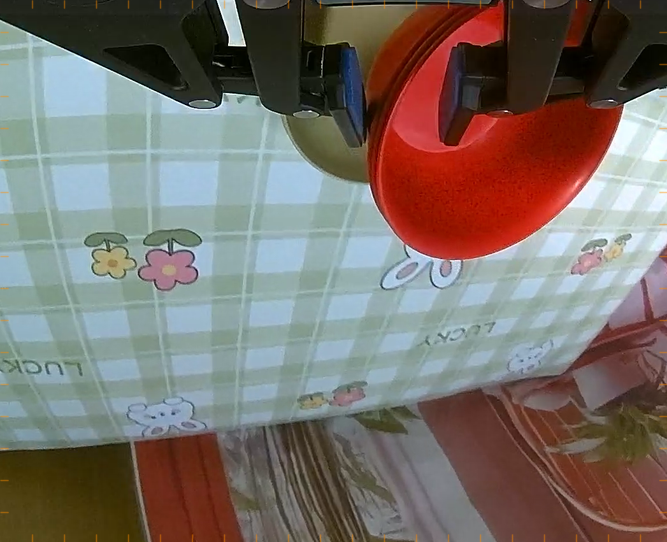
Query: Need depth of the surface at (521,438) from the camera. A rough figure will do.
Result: 641 mm
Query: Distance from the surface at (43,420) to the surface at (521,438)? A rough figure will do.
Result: 632 mm
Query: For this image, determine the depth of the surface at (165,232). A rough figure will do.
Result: 302 mm
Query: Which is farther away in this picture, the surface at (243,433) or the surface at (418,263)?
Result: the surface at (243,433)
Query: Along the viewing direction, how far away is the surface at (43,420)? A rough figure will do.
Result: 419 mm
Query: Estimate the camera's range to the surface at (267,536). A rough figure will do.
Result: 494 mm
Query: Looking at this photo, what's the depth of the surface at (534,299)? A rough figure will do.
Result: 504 mm
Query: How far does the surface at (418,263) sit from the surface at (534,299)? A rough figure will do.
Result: 189 mm
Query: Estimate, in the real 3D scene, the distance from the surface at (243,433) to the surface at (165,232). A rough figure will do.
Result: 373 mm
